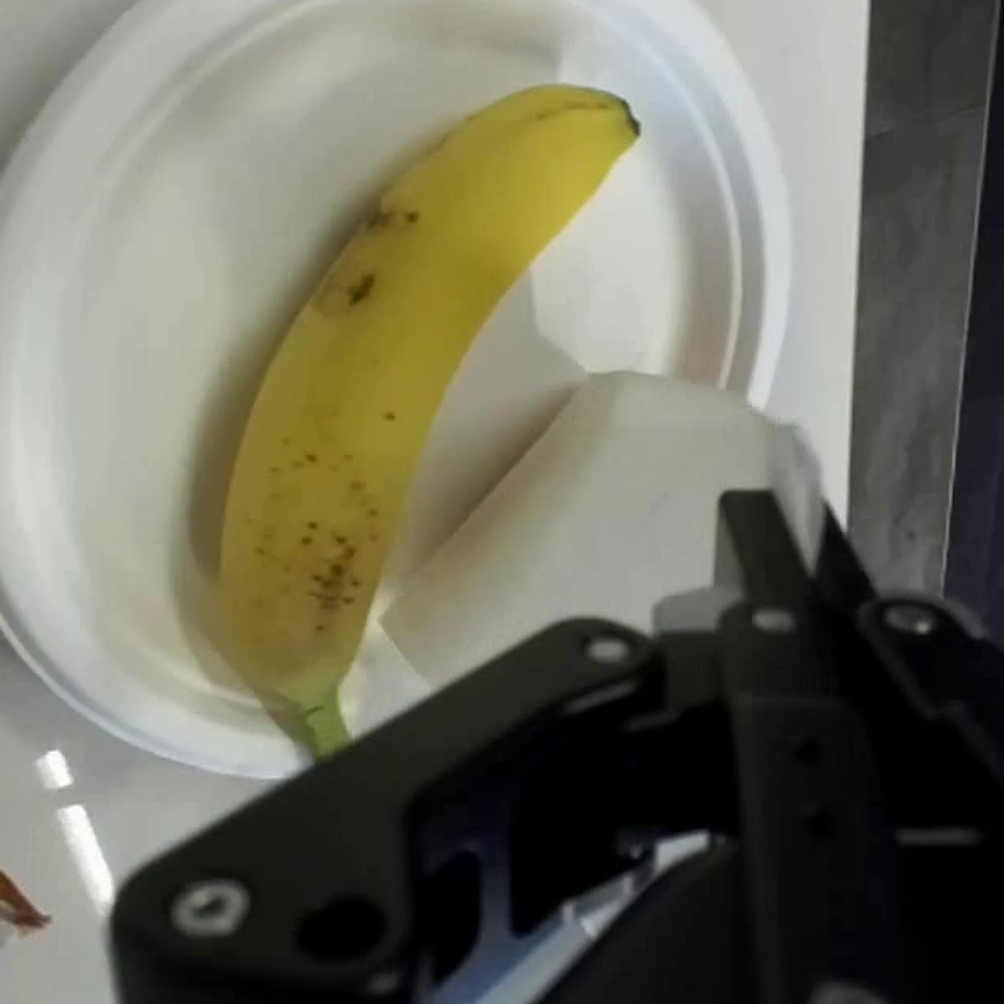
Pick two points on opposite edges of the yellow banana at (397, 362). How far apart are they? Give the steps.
Real size ≈ 15.9 cm
Edge pixels: (243, 684), (530, 88)
Size in the image = √((530 - 243)² + (684 - 88)²) = 662 px
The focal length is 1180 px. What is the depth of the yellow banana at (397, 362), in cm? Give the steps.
Distance = focal length × real size / size in the image = 1180 × 15.9 / 662 = 28.3 cm
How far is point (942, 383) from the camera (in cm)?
187.4
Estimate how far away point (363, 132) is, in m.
0.272
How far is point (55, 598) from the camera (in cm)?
25.8
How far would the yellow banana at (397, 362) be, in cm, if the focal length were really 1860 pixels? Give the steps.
Distance = focal length × real size / size in the image = 1860 × 15.9 / 662 = 44.7 cm
